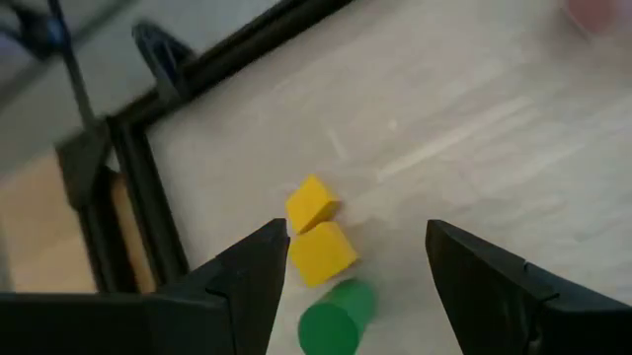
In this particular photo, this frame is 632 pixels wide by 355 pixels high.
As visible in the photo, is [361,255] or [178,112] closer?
[361,255]

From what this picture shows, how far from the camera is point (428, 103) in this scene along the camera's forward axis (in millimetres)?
204

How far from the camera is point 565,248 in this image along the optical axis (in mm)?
176

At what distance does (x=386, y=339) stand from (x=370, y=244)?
59 millimetres

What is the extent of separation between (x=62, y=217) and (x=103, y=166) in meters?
0.061

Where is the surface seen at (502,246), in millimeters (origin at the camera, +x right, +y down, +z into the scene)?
(107, 38, 185)

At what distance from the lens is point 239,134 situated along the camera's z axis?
0.240m

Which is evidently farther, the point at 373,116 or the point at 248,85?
the point at 248,85

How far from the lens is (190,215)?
24.6cm

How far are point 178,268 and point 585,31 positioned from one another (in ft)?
0.993

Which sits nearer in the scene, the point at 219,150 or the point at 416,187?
the point at 416,187

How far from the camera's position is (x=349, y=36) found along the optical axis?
0.731ft

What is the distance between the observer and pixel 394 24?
21.5 centimetres

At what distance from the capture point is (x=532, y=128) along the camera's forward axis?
186 millimetres

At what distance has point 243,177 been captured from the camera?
236 millimetres

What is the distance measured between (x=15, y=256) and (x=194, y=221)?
18.2cm

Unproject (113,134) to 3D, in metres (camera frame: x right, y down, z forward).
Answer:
(-0.160, -0.036, 0.246)

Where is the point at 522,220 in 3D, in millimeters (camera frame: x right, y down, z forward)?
(118, 23, 183)

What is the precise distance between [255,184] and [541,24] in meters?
0.209

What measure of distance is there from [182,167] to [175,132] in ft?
0.097

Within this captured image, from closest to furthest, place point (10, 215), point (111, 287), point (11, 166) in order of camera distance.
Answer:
point (111, 287) < point (10, 215) < point (11, 166)

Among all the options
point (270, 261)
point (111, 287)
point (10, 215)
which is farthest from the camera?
point (10, 215)

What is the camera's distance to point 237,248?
0.082 metres
